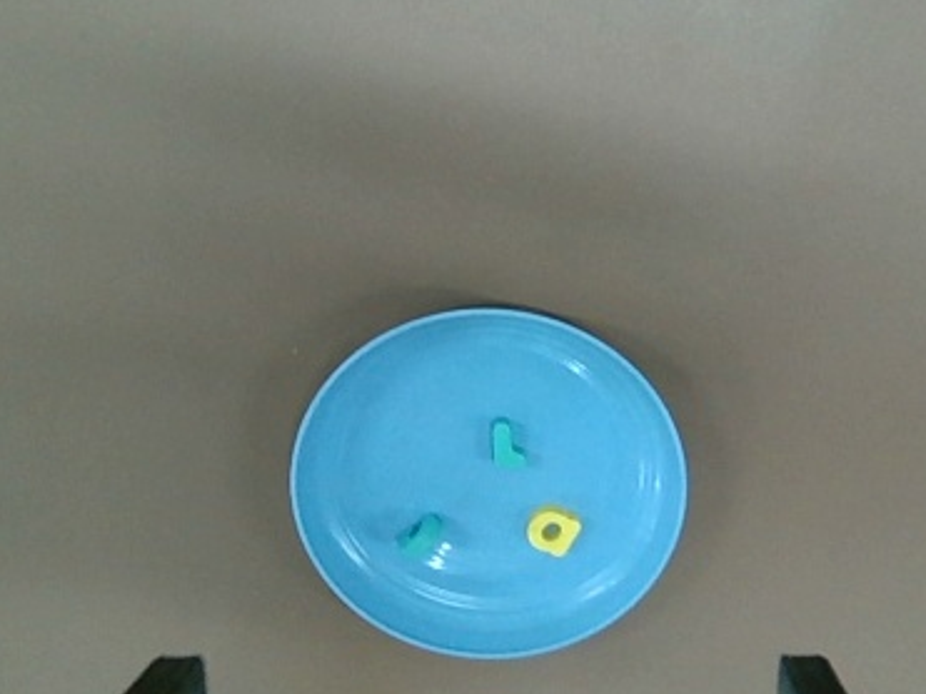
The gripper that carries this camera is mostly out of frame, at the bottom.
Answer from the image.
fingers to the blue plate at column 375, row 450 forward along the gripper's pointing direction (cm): 33.2
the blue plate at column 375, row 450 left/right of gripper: left
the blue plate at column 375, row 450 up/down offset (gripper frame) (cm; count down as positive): 3.9
